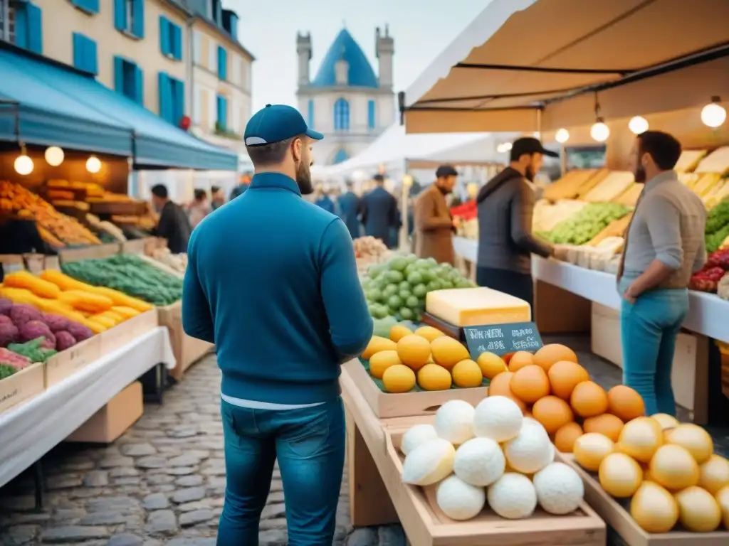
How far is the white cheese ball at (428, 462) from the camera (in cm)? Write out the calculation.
Edge pixels: (403, 462), (453, 462)
Actual size ~ 14.6 cm
Size in the image = 453 - 403 = 50 px
Focal length ~ 720 px
Depth = focal length * actual size / size in the image = 720 * 14.6 / 50 = 210.2 cm
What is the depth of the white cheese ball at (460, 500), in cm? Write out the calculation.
Edge pixels: (435, 497), (485, 497)
Actual size ~ 13.7 cm
Size in the image = 485 - 435 = 50 px
Depth = focal length * actual size / size in the image = 720 * 13.7 / 50 = 197.3 cm
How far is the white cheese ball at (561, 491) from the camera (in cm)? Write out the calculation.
Edge pixels: (558, 462), (558, 515)
Actual size ~ 14.7 cm
Size in the image = 515 - 462 = 53 px
Depth = focal length * actual size / size in the image = 720 * 14.7 / 53 = 199.7 cm
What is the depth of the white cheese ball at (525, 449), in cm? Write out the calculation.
Edge pixels: (543, 426), (510, 468)
Actual size ~ 15.2 cm
Size in the image = sqrt((543 - 510)**2 + (468 - 426)**2) = 53 px
Depth = focal length * actual size / size in the image = 720 * 15.2 / 53 = 206.5 cm
